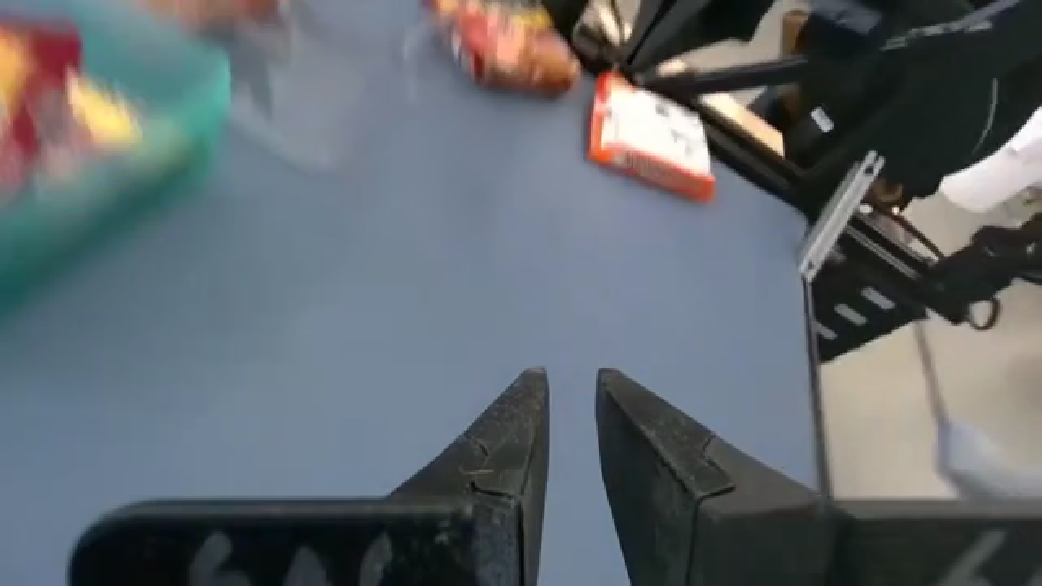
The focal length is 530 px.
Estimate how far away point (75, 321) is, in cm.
23.5
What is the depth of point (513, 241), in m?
0.385
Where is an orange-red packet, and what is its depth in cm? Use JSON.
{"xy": [645, 131], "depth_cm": 50.2}
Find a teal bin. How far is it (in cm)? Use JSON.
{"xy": [147, 62], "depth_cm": 27.3}
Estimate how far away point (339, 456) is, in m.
0.256
